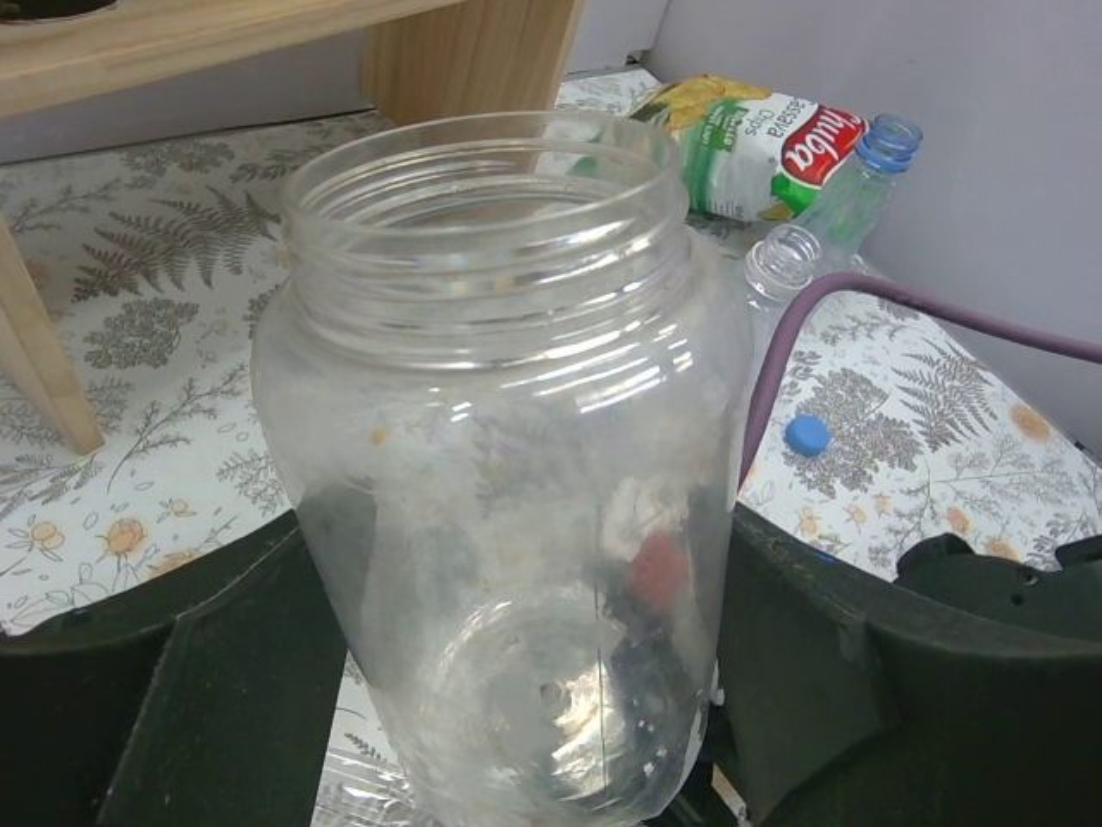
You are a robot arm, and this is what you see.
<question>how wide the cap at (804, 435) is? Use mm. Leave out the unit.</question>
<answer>32</answer>
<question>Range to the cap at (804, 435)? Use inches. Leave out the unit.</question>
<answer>20.3</answer>
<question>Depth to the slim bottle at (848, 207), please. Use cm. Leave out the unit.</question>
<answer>40.8</answer>
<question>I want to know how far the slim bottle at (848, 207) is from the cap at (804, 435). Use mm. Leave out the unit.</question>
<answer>178</answer>
